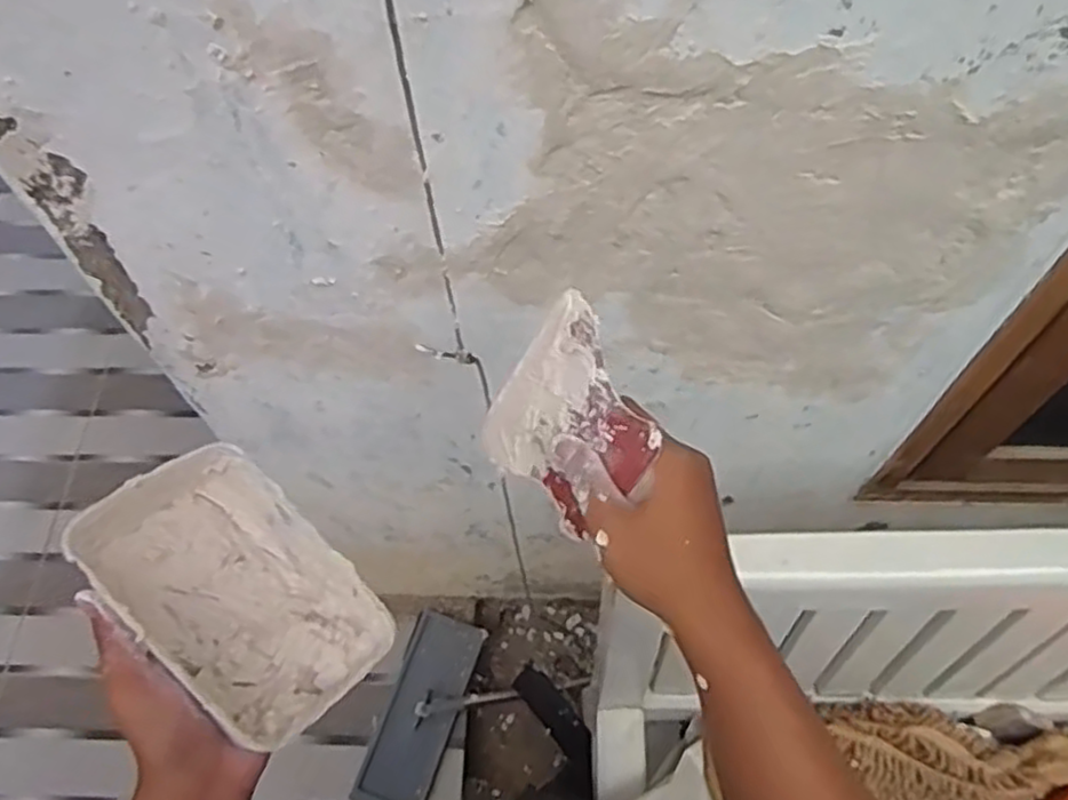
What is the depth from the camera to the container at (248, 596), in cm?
47.5
